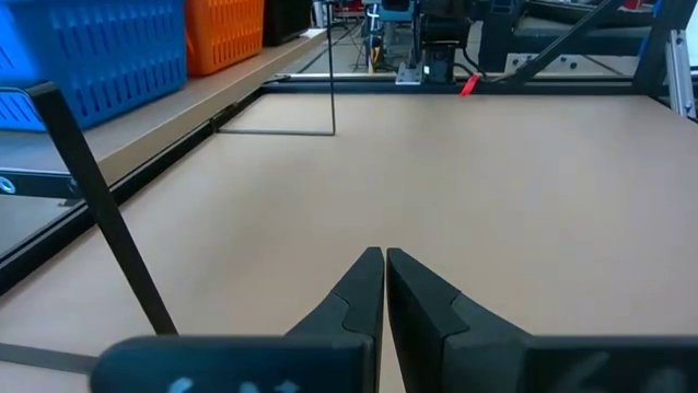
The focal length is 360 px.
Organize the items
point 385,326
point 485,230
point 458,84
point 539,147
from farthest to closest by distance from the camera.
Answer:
point 458,84 > point 539,147 > point 485,230 > point 385,326

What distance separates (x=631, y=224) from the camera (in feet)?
1.021

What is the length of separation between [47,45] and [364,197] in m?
0.264

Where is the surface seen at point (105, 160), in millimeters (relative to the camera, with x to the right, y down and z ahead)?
(-112, -16, 162)

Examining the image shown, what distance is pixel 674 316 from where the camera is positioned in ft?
0.748

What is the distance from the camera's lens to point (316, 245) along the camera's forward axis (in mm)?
302

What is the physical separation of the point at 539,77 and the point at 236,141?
0.546m

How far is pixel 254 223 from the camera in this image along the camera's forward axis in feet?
1.080

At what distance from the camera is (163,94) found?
239mm

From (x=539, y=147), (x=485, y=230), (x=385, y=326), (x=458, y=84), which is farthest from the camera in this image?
(x=458, y=84)

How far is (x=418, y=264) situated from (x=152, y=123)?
176 mm

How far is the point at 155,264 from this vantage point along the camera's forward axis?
0.938ft

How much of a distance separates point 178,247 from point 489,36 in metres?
0.847

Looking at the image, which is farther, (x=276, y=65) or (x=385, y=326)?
(x=276, y=65)

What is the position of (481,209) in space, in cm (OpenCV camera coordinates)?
(12.8, 1.3, 34.0)

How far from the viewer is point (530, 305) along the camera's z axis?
0.794ft

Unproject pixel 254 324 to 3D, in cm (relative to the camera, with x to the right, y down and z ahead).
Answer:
(-6.3, 8.5, 23.5)

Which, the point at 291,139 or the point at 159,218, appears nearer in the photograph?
the point at 159,218

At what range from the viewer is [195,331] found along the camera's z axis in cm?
23.3

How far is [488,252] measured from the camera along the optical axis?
29.1 centimetres

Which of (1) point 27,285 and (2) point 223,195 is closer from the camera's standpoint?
(1) point 27,285

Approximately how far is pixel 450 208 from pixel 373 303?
0.291 m

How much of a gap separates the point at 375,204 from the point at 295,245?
95 mm
